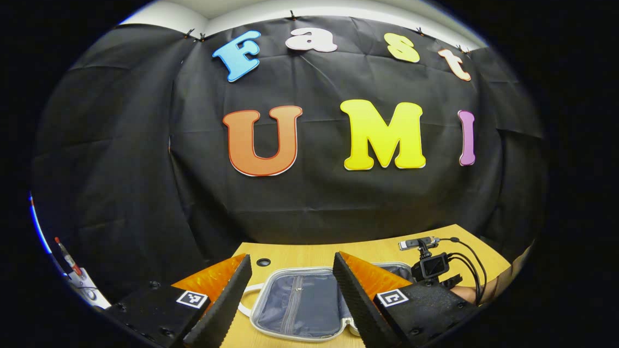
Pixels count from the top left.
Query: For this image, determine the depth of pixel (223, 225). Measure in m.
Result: 0.646
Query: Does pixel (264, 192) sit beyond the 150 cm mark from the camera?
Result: No
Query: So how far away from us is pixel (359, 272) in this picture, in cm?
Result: 10.4
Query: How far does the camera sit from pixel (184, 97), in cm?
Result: 53.3
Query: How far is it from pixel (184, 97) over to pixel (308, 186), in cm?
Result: 68.9
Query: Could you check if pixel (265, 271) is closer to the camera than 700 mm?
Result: Yes
